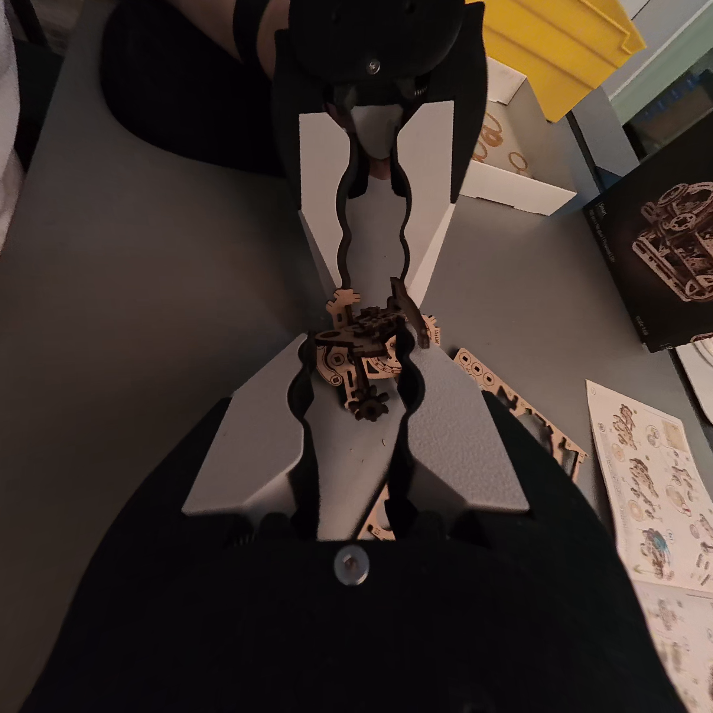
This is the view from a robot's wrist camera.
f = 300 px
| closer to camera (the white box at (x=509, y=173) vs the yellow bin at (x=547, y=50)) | The white box. |
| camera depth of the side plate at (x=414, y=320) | 12 centimetres. |
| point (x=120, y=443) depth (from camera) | 14 centimetres. |
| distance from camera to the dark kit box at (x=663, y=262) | 31 centimetres. |
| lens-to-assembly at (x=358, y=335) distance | 14 centimetres. |
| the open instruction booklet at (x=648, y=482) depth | 25 centimetres. |
